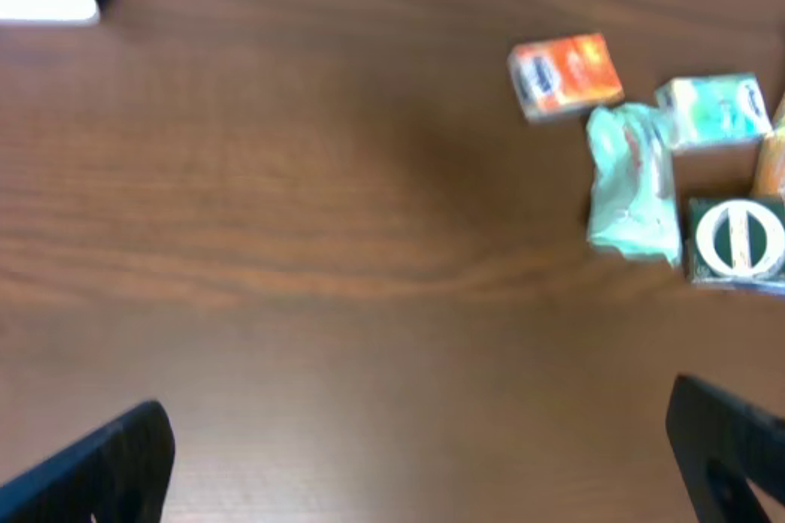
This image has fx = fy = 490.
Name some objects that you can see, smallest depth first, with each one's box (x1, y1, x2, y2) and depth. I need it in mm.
1. light green plastic packet: [588, 103, 682, 266]; 347 mm
2. orange small box: [508, 34, 624, 121]; 370 mm
3. colorful snack bag: [656, 73, 772, 151]; 379 mm

